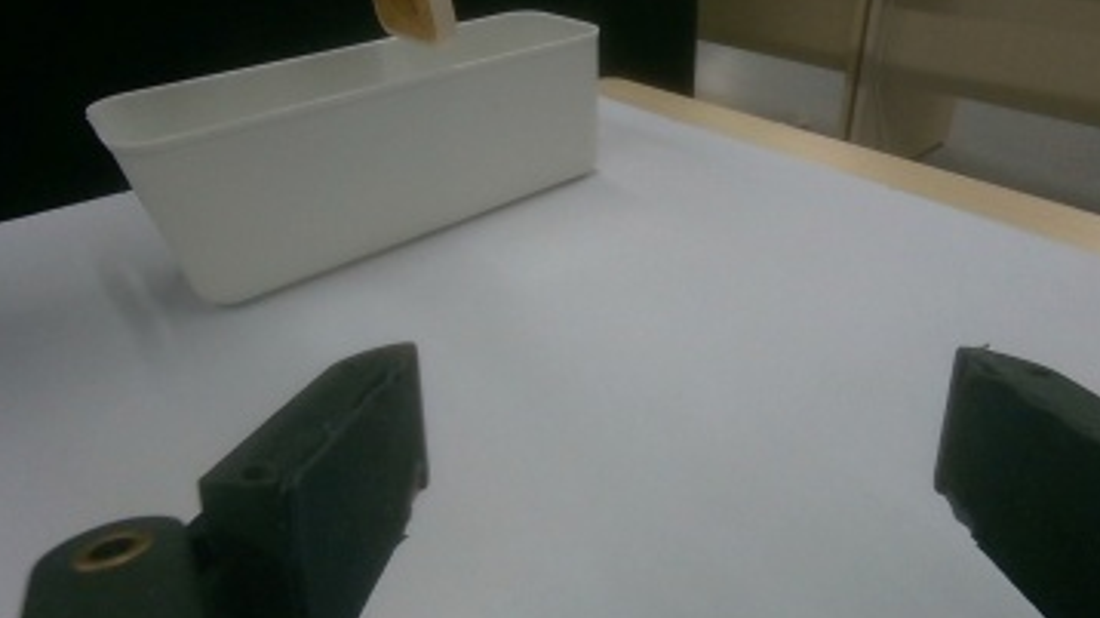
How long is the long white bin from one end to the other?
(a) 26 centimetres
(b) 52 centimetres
a
